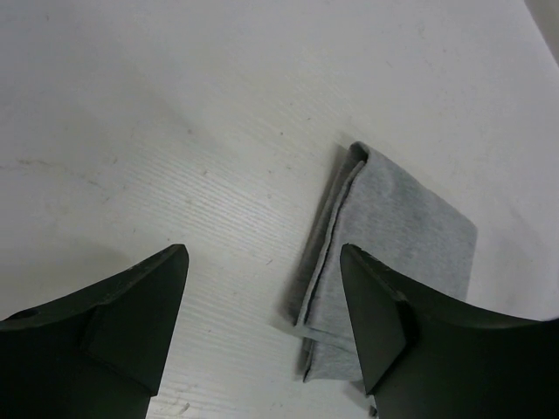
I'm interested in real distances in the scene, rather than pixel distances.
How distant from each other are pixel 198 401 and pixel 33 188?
5.88 inches

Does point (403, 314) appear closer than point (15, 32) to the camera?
Yes

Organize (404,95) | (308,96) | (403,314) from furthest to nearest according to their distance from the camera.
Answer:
(404,95) → (308,96) → (403,314)

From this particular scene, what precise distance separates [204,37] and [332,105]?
107mm

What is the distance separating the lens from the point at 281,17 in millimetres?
238

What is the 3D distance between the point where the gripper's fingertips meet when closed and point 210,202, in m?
0.072

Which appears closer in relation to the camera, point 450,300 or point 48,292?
point 450,300

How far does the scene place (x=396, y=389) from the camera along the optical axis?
0.272 feet

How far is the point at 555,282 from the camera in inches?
20.42

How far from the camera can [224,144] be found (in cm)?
21.4

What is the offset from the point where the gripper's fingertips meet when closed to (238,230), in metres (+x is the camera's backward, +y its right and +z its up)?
(-0.070, -0.017, 0.006)

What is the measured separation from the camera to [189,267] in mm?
201

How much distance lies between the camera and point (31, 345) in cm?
5.6

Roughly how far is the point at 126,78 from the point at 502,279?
1.526 ft

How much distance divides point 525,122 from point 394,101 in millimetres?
284

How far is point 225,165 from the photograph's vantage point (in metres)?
0.214

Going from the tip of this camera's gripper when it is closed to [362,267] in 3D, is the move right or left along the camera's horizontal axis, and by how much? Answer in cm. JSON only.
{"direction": "right", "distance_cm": 3.5}

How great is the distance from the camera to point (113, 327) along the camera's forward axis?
83mm

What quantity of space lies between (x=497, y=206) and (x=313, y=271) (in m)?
0.300

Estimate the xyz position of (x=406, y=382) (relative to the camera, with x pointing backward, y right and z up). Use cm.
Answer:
(-7.7, 3.1, -3.9)

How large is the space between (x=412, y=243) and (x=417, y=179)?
7.0 cm

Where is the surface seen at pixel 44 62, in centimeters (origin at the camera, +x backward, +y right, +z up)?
(-16.2, -11.0, 7.3)

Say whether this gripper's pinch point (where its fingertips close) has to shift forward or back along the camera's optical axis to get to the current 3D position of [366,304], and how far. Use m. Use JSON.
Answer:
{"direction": "back", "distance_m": 0.040}

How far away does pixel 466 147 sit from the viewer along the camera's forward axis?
37.5 centimetres

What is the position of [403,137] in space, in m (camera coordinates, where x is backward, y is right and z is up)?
(-0.312, 0.120, 0.071)

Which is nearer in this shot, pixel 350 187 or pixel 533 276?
pixel 350 187

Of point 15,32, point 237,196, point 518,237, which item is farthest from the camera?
point 518,237
